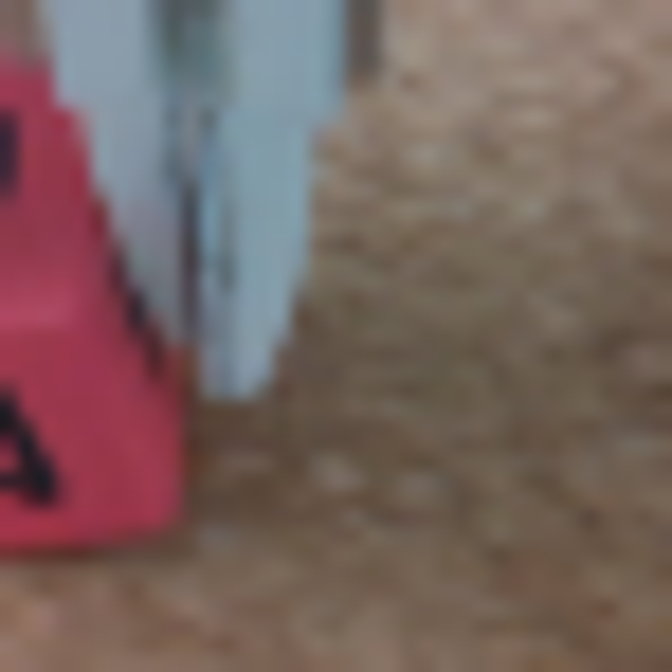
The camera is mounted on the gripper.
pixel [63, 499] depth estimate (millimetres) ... 175
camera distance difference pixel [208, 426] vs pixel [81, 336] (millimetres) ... 43
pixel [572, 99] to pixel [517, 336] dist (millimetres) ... 35
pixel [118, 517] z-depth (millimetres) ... 179
